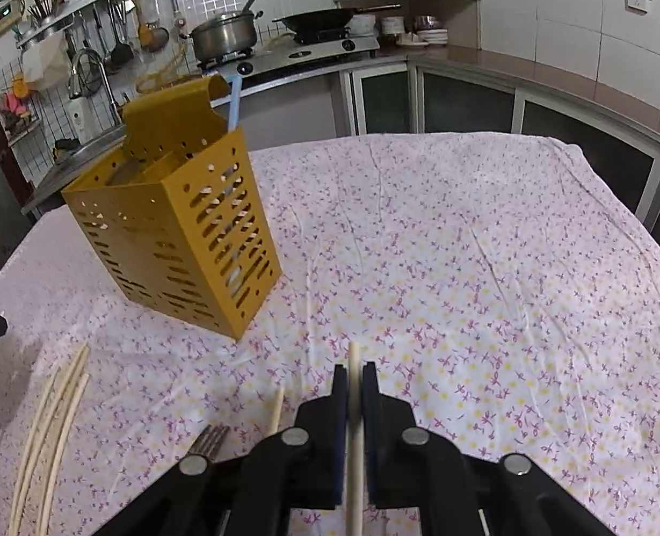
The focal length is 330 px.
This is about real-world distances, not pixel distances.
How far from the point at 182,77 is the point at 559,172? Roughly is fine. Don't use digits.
one hundred fifty-five centimetres
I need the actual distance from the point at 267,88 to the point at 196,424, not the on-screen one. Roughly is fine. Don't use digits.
one hundred six centimetres
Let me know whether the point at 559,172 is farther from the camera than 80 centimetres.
no
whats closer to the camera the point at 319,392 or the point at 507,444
the point at 507,444
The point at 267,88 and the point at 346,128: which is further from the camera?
the point at 346,128
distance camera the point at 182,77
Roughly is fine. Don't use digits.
one hundred twenty-five centimetres
